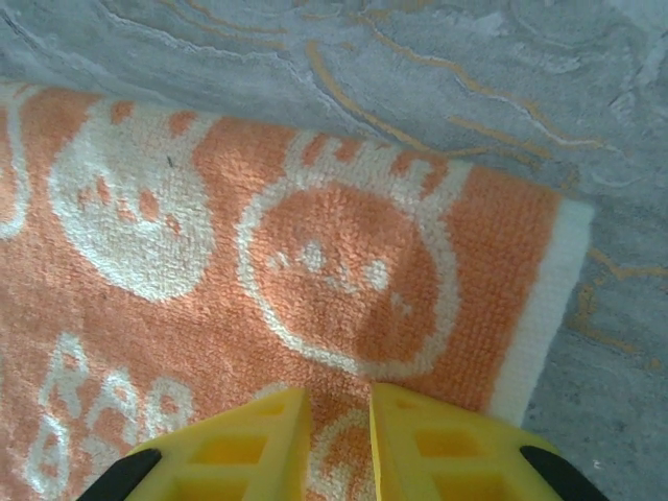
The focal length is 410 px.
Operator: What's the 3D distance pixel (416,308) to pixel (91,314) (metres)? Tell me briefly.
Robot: Somewhere around 0.091 m.
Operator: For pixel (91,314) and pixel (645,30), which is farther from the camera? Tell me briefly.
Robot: Pixel (91,314).
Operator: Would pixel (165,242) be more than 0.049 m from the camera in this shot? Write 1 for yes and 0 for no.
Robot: 1
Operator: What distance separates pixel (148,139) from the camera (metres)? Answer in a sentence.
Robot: Pixel (148,139) sits about 0.099 m away.
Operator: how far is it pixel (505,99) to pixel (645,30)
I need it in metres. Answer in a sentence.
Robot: I get 0.027 m.
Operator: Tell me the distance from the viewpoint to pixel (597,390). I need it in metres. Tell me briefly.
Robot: Somewhere near 0.087 m.
